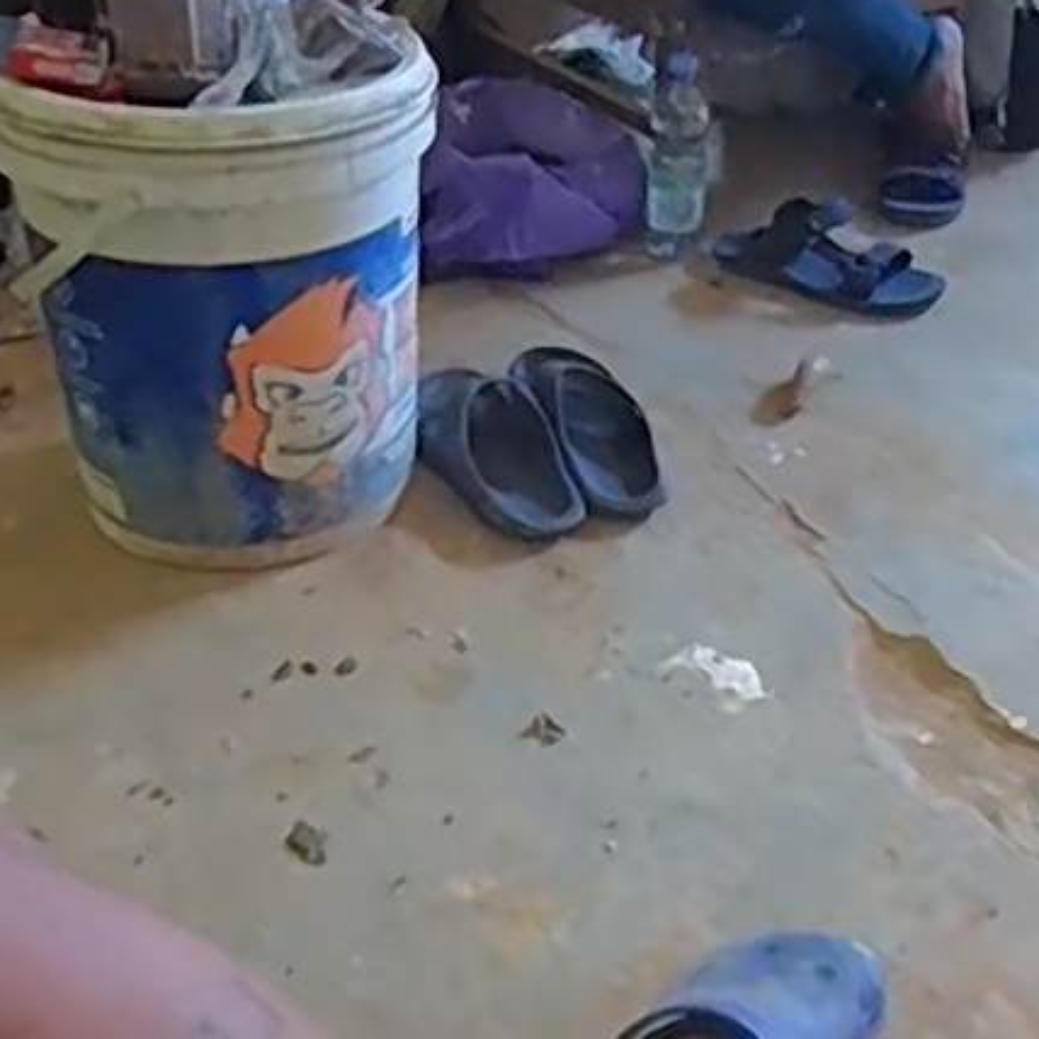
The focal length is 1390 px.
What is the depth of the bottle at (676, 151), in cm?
158.9
